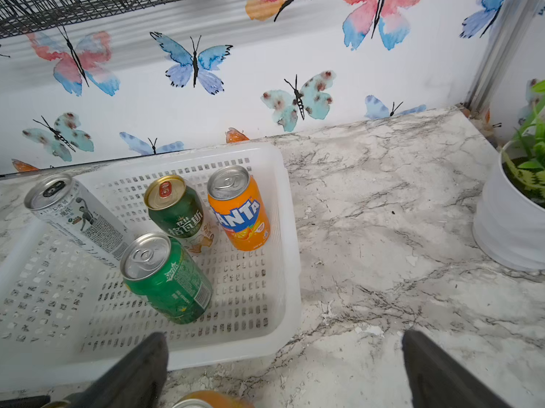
How far is the green can at (161, 274) from the end of the gripper fingers? -> 18.8 cm
how far forward must the claw go to be level with the orange Fanta can at (234, 198) -> 19.5 cm
Tell me which way, left or right, the TCP should go for the tall silver can at (59, 200). -> Left
What's the remaining forward stroke to the tall silver can at (59, 200)? -> 18.7 cm
Which side of the fingers is the basket at (62, 318) on, and how far over? -> Left by 27.8 cm
